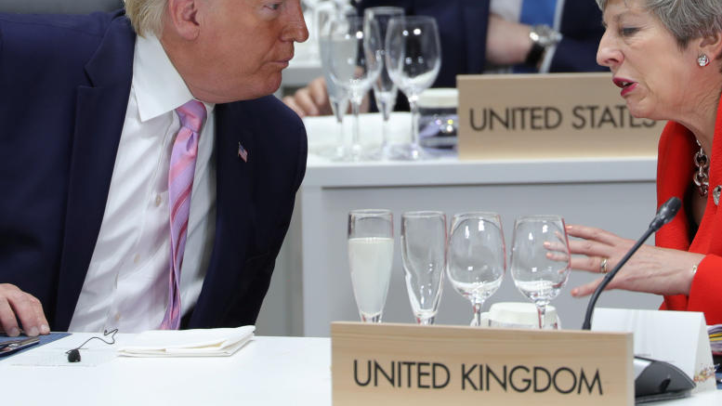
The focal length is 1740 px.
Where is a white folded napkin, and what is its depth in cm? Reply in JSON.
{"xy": [188, 343], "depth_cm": 186.1}
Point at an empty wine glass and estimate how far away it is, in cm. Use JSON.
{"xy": [330, 83], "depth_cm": 267.6}
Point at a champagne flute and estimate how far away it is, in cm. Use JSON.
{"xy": [383, 79], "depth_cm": 268.9}
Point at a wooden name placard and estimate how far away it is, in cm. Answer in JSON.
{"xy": [549, 117], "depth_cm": 259.6}
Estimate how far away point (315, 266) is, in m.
2.558
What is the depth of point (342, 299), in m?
2.551
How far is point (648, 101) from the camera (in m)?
2.217
